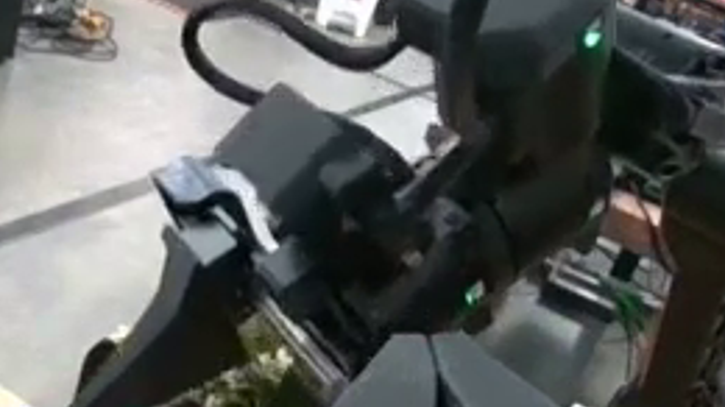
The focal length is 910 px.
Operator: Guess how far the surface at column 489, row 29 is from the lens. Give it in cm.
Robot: 26.6
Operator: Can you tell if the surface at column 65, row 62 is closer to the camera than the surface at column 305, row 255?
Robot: Nope
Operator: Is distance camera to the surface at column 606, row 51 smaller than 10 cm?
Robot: Nope
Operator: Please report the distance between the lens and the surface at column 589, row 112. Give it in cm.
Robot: 29.6
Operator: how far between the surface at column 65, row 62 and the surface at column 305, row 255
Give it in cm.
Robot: 391.4
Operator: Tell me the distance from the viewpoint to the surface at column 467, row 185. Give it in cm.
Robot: 30.4
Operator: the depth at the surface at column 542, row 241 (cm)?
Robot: 31.9
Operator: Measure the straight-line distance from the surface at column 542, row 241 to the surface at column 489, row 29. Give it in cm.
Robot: 8.7
